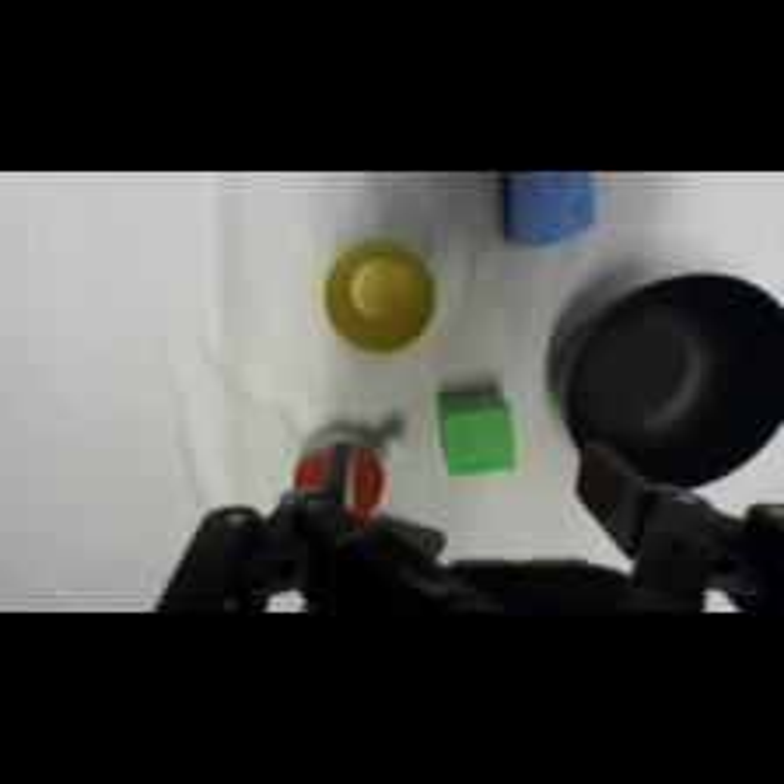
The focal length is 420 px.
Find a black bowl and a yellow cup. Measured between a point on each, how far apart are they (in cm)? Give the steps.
Black bowl: pixel (680, 379), depth ≈ 37.8 cm
Yellow cup: pixel (379, 292), depth ≈ 36.7 cm
Offset across the image ≈ 27.9 cm
Depth offset = 37.8 - 36.7 = 1.1 cm
Straight-line distance = √(offset across the image² + depth offset²) = √(27.9² + 1.1²) = 27.9 cm
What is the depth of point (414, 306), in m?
0.366
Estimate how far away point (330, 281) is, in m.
0.350
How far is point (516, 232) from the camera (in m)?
0.315
